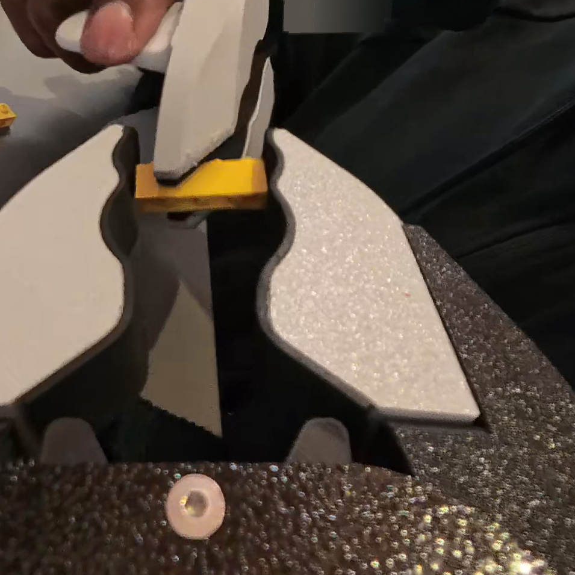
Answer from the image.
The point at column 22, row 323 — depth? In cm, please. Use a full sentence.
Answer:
The point at column 22, row 323 lies at roughly 6.9 cm from the camera.
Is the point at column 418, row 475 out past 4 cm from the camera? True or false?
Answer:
True.
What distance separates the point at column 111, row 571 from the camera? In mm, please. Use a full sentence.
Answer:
The point at column 111, row 571 is at a depth of 49 mm.
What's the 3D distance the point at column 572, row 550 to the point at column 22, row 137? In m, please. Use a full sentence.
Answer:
The 3D distance between the point at column 572, row 550 and the point at column 22, row 137 comes to 0.250 m.
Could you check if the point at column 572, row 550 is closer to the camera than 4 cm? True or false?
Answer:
False.
